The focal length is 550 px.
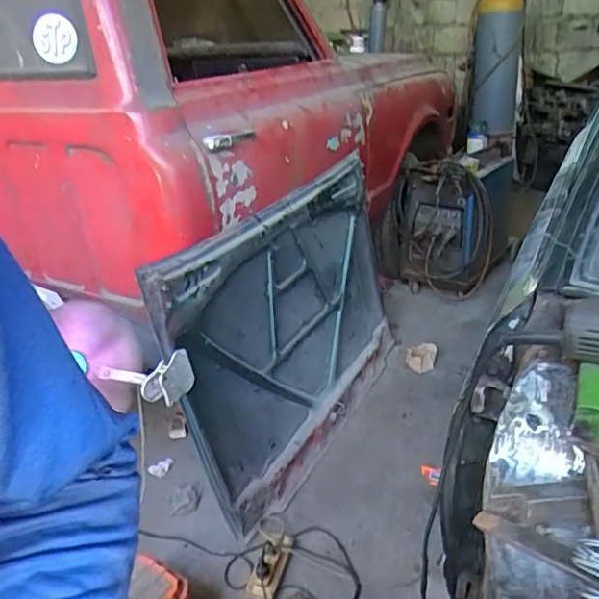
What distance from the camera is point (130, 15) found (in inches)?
51.60

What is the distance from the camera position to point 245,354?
1.638 m

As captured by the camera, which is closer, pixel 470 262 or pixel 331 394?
pixel 331 394

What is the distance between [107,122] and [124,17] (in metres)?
0.248

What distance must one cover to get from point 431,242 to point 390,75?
84.1cm

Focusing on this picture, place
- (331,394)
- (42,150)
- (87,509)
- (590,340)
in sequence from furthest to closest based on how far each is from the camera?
1. (331,394)
2. (42,150)
3. (590,340)
4. (87,509)

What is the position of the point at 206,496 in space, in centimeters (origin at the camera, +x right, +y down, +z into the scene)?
(-30.6, 64.7, 179.5)

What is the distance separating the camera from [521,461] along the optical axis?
0.597m

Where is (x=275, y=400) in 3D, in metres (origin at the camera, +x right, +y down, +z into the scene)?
(-0.079, 0.331, 1.791)

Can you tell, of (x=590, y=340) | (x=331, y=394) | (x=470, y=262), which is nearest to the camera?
(x=590, y=340)

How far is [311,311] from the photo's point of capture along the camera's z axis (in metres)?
1.982

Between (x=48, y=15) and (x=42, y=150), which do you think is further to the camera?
(x=42, y=150)

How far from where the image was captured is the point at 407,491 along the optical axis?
177.8cm

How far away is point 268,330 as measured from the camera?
1.748 m

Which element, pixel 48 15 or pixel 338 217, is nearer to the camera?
pixel 48 15

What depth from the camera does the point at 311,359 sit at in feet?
6.481

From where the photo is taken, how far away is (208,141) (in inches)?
57.07

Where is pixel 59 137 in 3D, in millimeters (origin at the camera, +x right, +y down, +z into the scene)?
(-644, -436, 1474)

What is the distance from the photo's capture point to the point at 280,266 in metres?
1.815

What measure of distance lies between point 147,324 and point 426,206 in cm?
170.0

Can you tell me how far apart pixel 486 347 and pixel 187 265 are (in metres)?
0.927

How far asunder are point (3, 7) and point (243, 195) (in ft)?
2.525

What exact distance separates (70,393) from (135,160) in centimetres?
120.1
